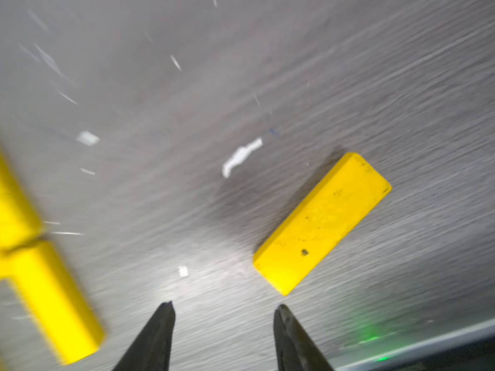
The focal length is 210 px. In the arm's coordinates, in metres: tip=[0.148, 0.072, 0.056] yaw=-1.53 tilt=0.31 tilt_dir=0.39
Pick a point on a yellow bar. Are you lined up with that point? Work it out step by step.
Yellow bar: at (352, 188)
Going straight down, the gripper lands at: (242, 255)
Error right in the image ~ 0.062 m
Error up in the image ~ 0.049 m
Image right, in the arm's axes = (cos(yaw), sin(yaw)) = (cos(-1.53), sin(-1.53)) = (0.041, -0.999)
Image up, in the arm's axes = (-sin(yaw), cos(yaw)) = (0.999, 0.041)
Move = error right * image right + error up * image up = 0.062 * (0.041, -0.999) + 0.049 * (0.999, 0.041) = (0.051, -0.060) m
New position = tip + move = (0.148, 0.072) + (0.051, -0.060) = (0.199, 0.012) m
Distance to move = sqrt(0.051**2 + (-0.060)**2) = 0.079 m
Lined up (within 0.02 m)? 0.079 >= 0.02, so no
